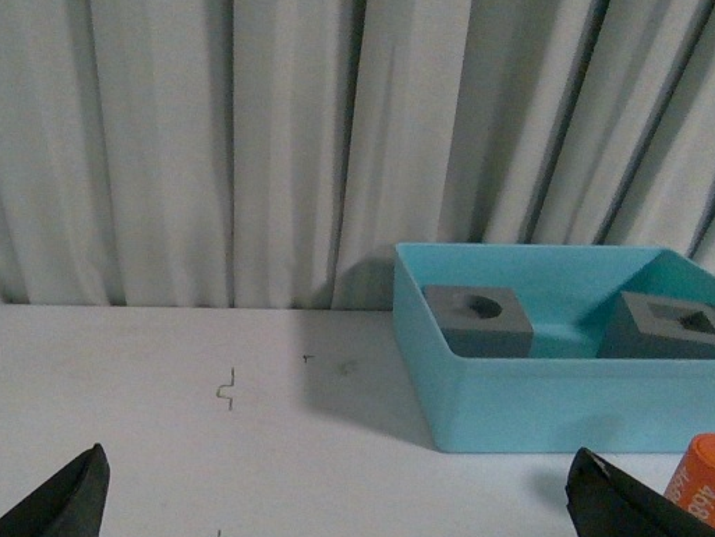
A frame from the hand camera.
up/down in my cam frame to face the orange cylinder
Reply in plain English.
Go down to aim at the orange cylinder.
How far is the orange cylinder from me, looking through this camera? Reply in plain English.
It's about 368 millimeters away.
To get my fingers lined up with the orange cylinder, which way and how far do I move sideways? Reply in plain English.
Around 272 millimeters right.
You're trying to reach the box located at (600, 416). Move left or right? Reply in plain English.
That's right.
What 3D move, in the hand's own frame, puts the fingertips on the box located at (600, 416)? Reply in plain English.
The gripper should go 256 millimeters right, 211 millimeters down and 280 millimeters forward.
